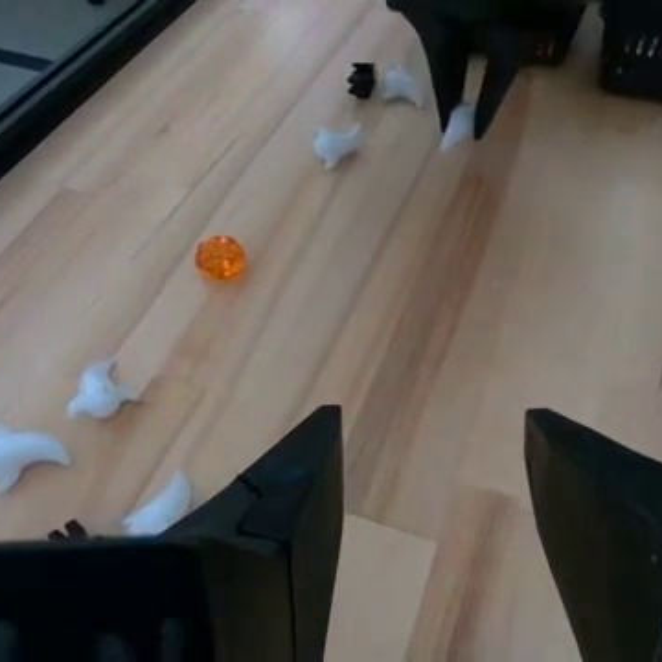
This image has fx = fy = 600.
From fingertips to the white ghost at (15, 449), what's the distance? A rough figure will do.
20 centimeters.

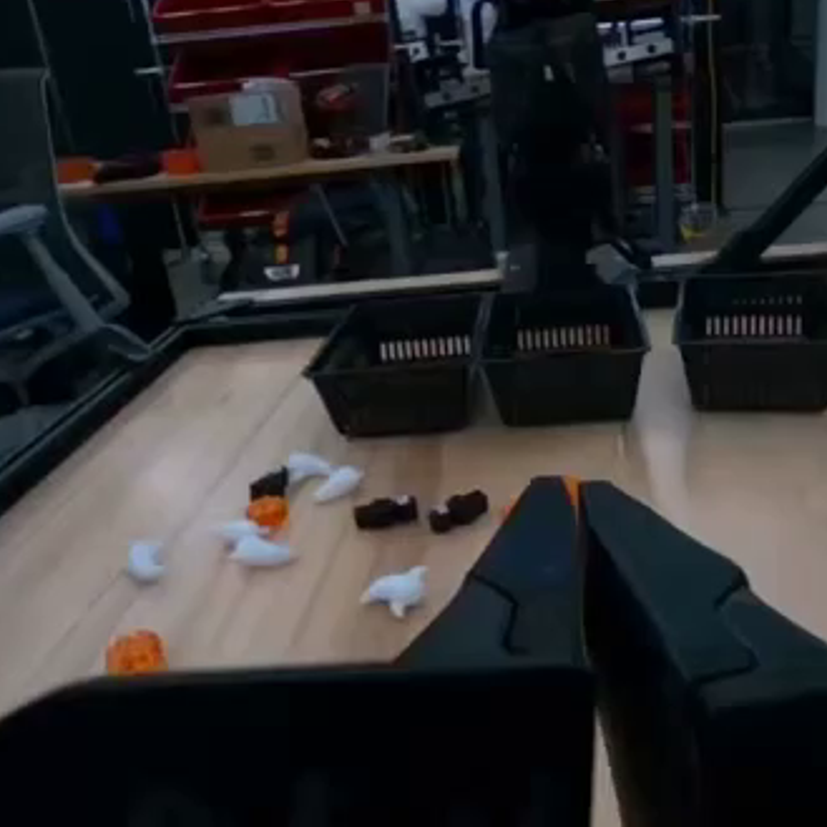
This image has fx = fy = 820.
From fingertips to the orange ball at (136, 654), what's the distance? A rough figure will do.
32 centimeters.

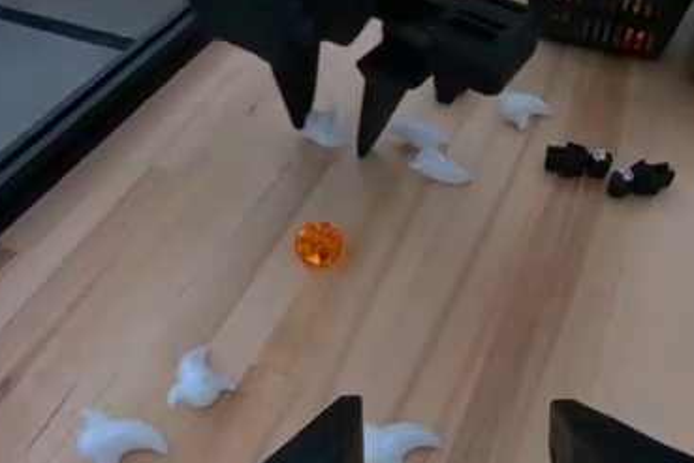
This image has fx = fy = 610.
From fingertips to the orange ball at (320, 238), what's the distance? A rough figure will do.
20 centimeters.

